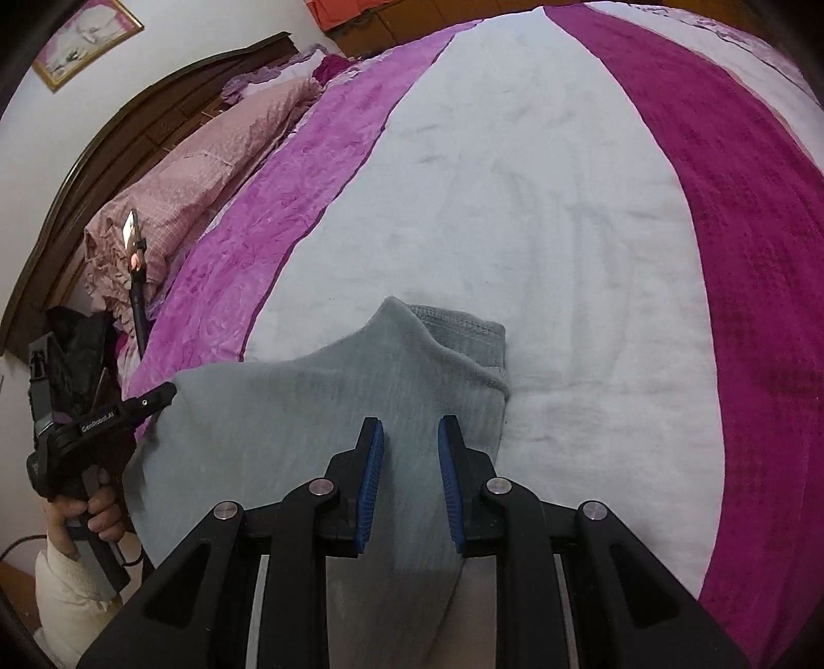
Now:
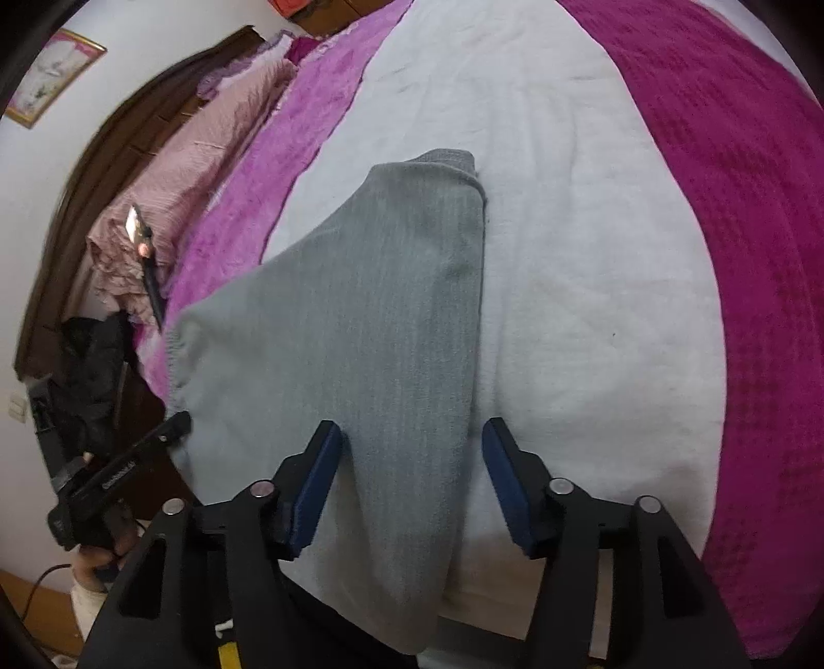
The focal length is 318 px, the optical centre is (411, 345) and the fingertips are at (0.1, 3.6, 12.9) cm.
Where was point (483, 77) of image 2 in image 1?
[523, 175]
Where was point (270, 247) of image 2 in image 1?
[255, 330]
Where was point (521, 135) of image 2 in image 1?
[563, 295]
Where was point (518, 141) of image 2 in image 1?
[558, 305]
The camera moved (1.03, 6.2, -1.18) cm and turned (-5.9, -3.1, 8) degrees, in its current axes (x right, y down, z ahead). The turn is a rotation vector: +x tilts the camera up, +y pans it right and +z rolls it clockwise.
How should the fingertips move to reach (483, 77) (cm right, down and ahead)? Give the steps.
In image 1: (523, 175)
Lens distortion: too large to triangulate
Estimated depth ~ 16.2 cm
Right of the camera ~ 5.1 cm
Down from the camera ~ -19.2 cm
Offset = (right, down, depth) - fingertips = (5.1, -19.2, 16.2) - (0.1, 3.6, 12.9) = (5.0, -22.8, 3.3) cm
Between the fingers? no
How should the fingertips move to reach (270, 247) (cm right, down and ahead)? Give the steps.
In image 1: (255, 330)
Lens distortion: too large to triangulate
Estimated depth ~ 23.6 cm
Right of the camera ~ -11.7 cm
Down from the camera ~ -8.1 cm
Offset = (right, down, depth) - fingertips = (-11.7, -8.1, 23.6) - (0.1, 3.6, 12.9) = (-11.8, -11.7, 10.7) cm
Between the fingers? no
